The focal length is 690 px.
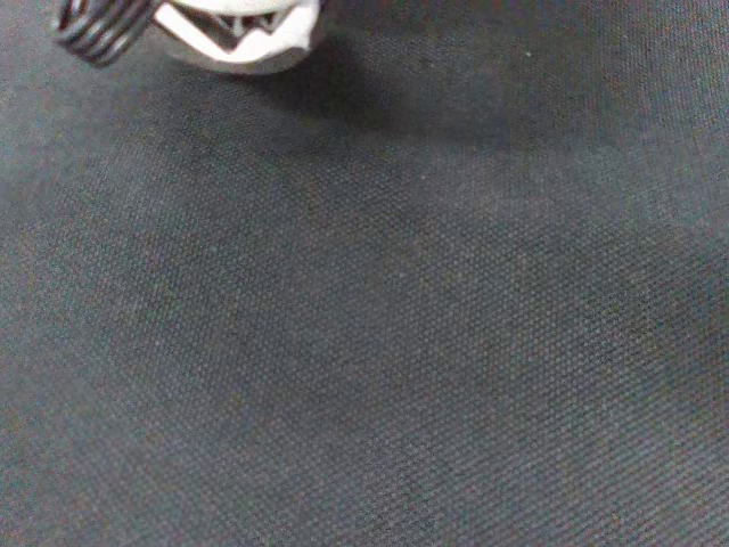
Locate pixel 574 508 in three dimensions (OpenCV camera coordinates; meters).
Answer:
(0.025, 0.029, 0.085)

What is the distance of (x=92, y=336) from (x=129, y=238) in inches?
0.63

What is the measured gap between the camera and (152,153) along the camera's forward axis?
112 millimetres

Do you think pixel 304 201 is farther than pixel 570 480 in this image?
Yes

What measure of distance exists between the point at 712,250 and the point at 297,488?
69 mm

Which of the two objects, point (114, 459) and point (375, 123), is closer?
point (114, 459)

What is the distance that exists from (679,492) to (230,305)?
0.207 ft

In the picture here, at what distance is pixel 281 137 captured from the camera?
0.114 meters

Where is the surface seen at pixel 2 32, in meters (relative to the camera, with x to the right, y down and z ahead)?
(-0.065, -0.043, 0.126)

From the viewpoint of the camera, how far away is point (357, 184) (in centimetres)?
11.0

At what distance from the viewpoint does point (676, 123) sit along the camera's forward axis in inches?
4.58

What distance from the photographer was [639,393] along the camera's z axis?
0.093m

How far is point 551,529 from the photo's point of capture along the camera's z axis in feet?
0.277

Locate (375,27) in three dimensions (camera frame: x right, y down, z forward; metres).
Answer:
(0.001, -0.045, 0.127)

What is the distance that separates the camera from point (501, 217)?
0.107 m

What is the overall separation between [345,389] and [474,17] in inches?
2.97

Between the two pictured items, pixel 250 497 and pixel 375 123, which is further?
pixel 375 123

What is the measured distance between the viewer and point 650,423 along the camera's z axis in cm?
9.1

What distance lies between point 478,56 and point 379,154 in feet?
0.093

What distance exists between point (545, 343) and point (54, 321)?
68 millimetres

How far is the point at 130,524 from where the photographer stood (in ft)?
0.277
